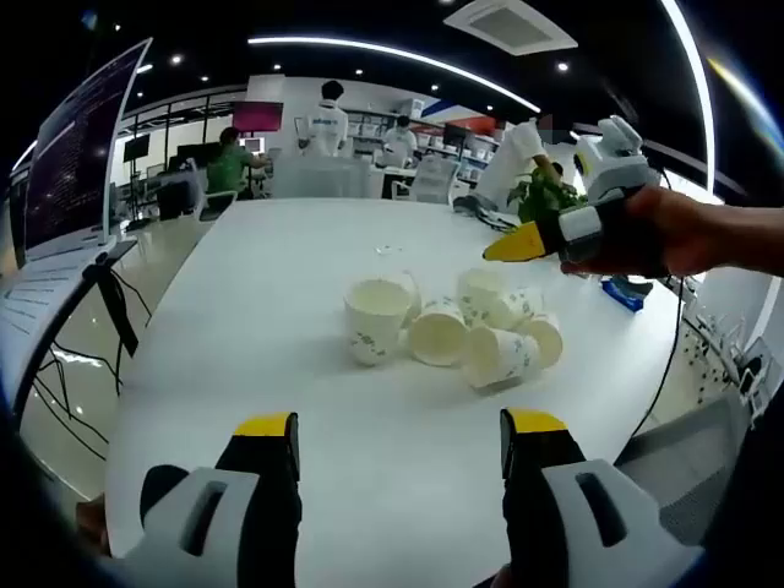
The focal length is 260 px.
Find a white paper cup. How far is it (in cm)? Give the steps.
Pixel: (376, 303)
Opposite edges: (377, 279), (377, 363)
Size in the image = 363 - 279 = 84 px
Real size ~ 9.8 cm
Distance from the camera = focal length * real size / size in the image = 260 * 9.8 / 84 = 30.3 cm
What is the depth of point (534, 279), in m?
0.616
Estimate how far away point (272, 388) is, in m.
0.246
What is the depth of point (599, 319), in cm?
49.4
